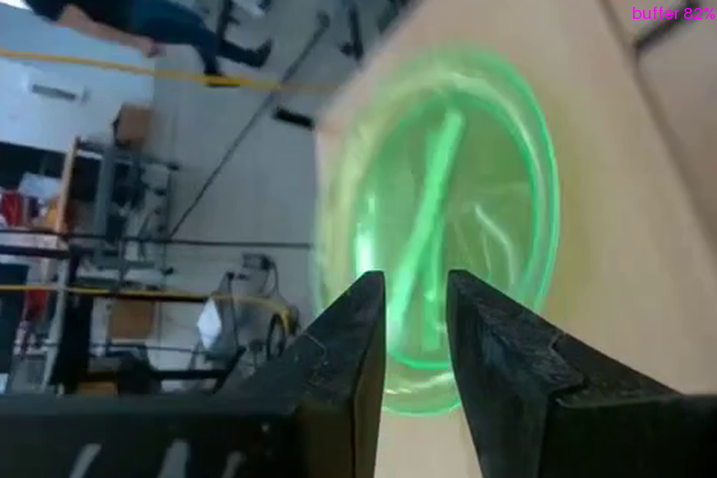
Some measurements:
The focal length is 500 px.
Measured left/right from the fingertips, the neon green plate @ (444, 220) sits 1.8 centimeters right.
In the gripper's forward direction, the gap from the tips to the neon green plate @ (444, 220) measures 10.2 centimeters.
